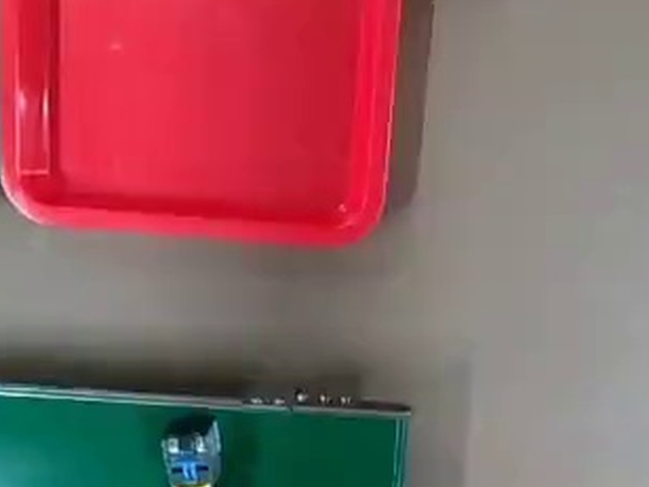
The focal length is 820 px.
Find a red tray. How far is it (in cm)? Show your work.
Location: (201, 1)
Opposite edges: (1, 49), (397, 49)
Size in pixels = 397 - 1 = 396 px
Physical size ~ 26.1 cm
Distance = focal length * physical size / size in pixels = 820 * 26.1 / 396 = 54.0 cm
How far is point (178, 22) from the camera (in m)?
0.556
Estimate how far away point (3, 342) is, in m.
0.610
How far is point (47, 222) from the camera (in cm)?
56.0
